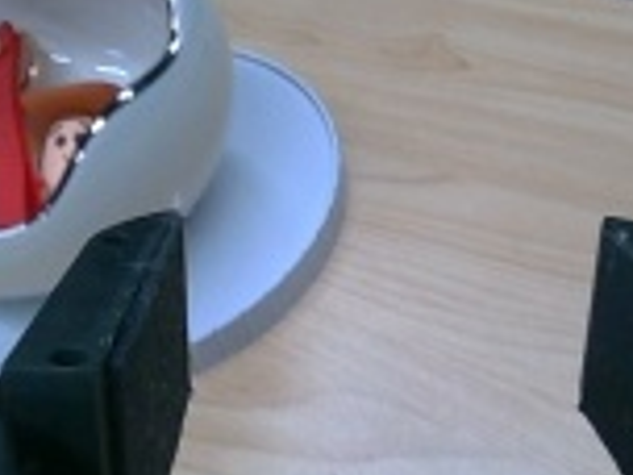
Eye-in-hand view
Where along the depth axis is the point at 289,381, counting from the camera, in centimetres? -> Looks like 28.4cm.
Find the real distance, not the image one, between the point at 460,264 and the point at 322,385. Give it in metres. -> Around 0.064m, point to point.
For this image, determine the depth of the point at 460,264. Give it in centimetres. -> 30.5cm or so.
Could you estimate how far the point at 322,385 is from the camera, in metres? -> The camera is 0.281m from the point at 322,385.
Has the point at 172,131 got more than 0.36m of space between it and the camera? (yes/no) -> no
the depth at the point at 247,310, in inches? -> The camera is 11.3in from the point at 247,310.
